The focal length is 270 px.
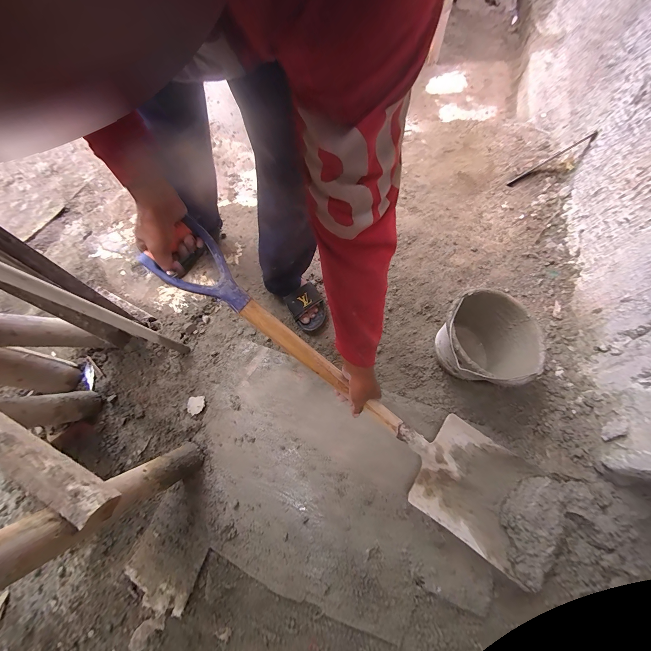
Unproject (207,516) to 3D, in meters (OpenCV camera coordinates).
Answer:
(-0.276, 0.446, 0.641)

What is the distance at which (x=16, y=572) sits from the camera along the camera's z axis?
324mm

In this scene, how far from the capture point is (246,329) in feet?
2.836

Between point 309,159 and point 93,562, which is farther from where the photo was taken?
point 93,562

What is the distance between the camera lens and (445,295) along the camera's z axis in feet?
2.832

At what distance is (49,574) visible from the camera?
60.7 cm

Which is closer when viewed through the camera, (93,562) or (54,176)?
(93,562)

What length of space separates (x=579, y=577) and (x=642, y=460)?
288 mm

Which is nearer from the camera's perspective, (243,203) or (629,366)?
(629,366)

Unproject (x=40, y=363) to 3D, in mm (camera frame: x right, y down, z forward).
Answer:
(-726, 96, 699)

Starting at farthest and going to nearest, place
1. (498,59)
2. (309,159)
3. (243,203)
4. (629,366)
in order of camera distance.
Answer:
(498,59), (243,203), (629,366), (309,159)

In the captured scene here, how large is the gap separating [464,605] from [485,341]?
1.933ft

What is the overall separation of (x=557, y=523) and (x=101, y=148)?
1038mm

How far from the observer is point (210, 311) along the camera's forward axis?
88.2cm

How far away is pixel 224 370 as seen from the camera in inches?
31.71

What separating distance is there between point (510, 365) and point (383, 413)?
394 mm

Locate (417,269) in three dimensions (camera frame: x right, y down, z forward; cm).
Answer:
(30.2, -18.4, 89.7)

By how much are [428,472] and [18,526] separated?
69.1 cm

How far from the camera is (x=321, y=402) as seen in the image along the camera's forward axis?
762mm

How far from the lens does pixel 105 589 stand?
599 mm

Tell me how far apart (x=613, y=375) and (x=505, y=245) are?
0.486 meters

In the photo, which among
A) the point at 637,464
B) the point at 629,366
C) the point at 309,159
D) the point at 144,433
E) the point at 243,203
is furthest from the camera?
the point at 243,203

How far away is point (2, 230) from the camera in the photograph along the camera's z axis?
0.486 metres
